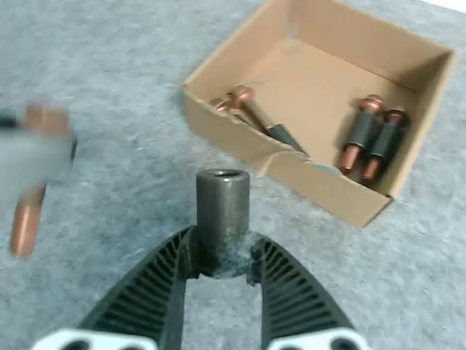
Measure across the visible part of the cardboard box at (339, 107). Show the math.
Real span ≈ 15.4 cm
Endpoints: (216, 49), (420, 146)
Span in the image = √((420 − 216)² + (146 − 49)²) = 226 px
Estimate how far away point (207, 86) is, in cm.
24.8
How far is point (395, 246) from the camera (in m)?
0.227
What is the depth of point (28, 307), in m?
0.197
